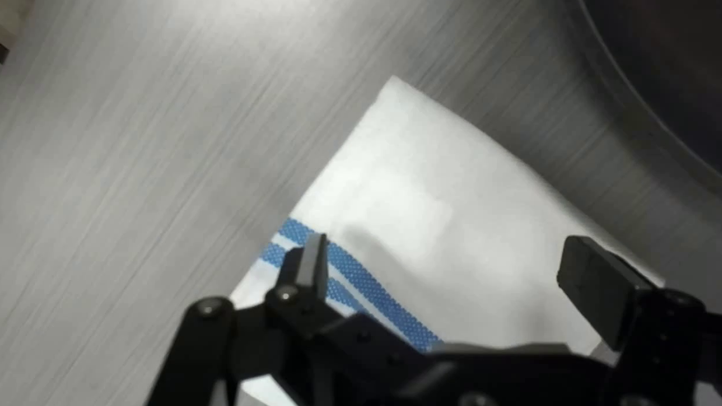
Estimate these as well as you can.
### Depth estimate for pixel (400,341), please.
90 mm

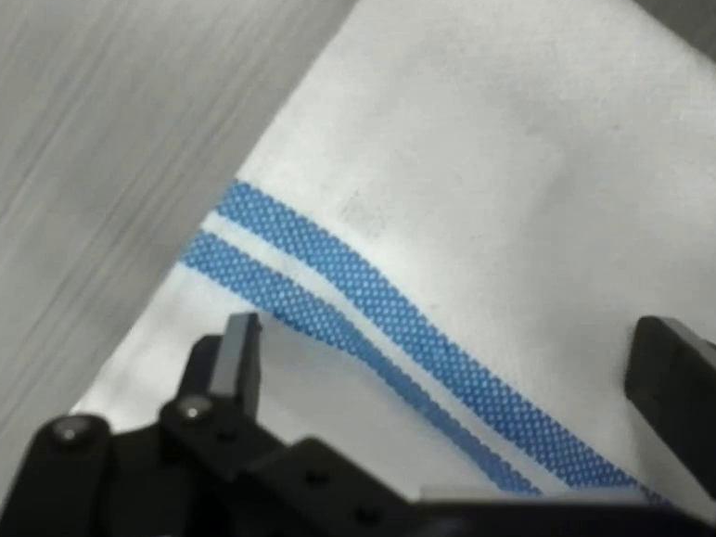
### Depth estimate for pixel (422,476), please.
186 mm

